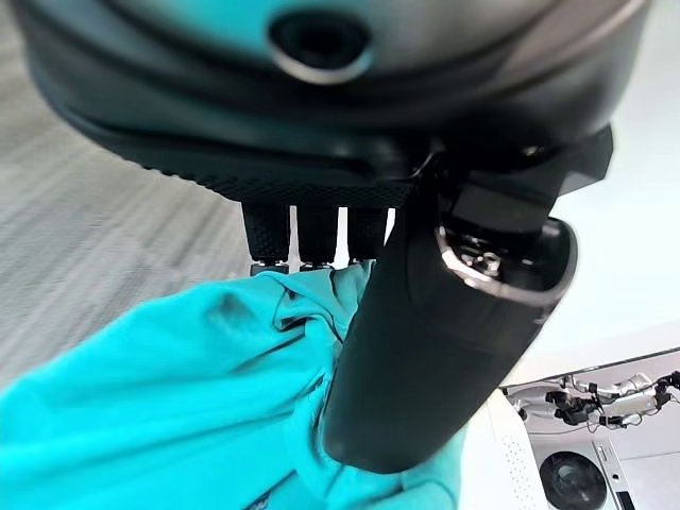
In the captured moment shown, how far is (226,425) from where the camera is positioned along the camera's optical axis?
5.52 inches

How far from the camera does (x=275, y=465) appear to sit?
0.139 metres

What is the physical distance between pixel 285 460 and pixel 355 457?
6.4 centimetres

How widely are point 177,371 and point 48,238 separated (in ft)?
1.871

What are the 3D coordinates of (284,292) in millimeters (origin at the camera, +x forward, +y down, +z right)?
(137, 11, -30)

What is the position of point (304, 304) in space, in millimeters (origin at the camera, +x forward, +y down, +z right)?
(133, 15, -21)

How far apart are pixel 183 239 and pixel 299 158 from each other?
0.765m

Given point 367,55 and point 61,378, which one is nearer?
point 367,55

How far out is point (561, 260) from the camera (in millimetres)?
62

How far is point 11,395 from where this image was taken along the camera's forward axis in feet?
0.482

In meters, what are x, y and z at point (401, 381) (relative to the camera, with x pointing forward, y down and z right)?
(0.071, 0.025, 0.010)

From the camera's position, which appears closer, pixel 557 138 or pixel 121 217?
pixel 557 138

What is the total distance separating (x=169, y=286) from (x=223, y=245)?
0.617 feet

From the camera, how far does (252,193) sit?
93 millimetres

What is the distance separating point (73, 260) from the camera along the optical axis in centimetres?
53.9

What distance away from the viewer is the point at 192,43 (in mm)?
41

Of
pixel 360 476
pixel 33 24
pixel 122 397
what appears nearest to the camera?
pixel 33 24

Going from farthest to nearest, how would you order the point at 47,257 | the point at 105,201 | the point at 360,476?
the point at 105,201
the point at 47,257
the point at 360,476

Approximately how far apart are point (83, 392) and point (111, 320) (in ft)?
1.643

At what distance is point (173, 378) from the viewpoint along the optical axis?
14.5 cm

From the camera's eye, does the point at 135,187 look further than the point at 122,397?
Yes

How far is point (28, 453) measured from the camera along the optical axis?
128mm

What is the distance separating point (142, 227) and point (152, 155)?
720 millimetres
